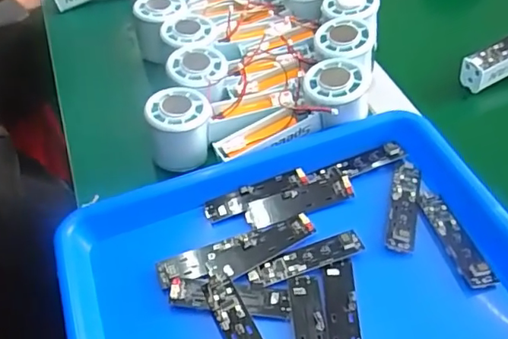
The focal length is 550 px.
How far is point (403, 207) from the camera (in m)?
0.45
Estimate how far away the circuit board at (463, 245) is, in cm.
43.0
